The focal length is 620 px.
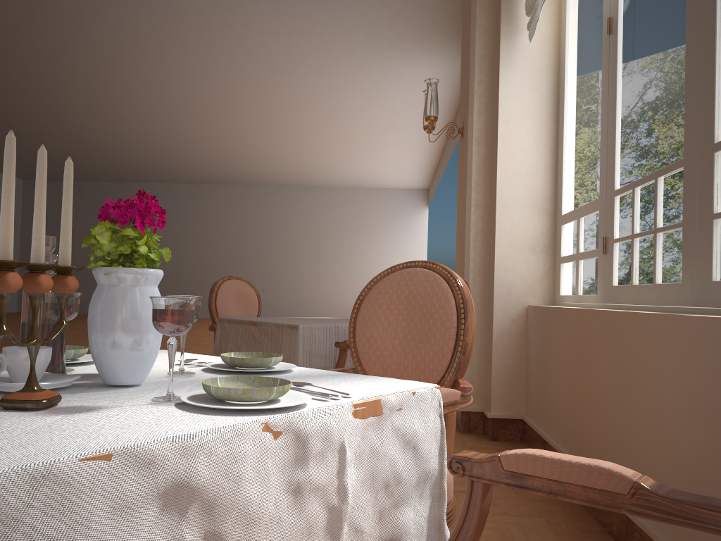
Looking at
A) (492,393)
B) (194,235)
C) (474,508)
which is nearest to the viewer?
(474,508)

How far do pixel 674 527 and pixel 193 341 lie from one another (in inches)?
359

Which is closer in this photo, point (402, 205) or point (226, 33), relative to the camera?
point (226, 33)

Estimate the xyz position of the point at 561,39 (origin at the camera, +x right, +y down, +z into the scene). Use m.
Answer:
(1.18, -1.39, 3.66)

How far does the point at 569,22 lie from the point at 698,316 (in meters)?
2.45

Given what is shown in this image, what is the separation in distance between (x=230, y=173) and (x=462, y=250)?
1373cm

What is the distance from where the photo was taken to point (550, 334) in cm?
313

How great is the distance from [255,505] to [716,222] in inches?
67.3

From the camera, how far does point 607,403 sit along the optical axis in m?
2.29

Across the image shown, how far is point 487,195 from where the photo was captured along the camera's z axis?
387 centimetres

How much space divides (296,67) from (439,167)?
6.40 m

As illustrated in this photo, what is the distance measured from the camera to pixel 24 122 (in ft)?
40.2

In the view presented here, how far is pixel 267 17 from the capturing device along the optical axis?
284 inches

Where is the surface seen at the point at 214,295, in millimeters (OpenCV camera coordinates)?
(-949, 113, 4057)

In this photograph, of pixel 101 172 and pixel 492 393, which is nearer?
pixel 492 393

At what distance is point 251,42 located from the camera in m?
7.96

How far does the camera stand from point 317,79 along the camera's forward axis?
9241mm

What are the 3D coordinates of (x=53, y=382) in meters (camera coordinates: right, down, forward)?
(-0.42, 0.14, 0.85)

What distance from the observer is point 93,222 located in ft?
61.5

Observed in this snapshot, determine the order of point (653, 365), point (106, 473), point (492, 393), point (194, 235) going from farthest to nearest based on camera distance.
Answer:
point (194, 235) > point (492, 393) > point (653, 365) > point (106, 473)

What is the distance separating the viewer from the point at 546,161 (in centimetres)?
368

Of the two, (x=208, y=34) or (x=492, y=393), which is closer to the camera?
(x=492, y=393)

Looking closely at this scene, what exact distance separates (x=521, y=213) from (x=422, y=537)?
2.90 metres
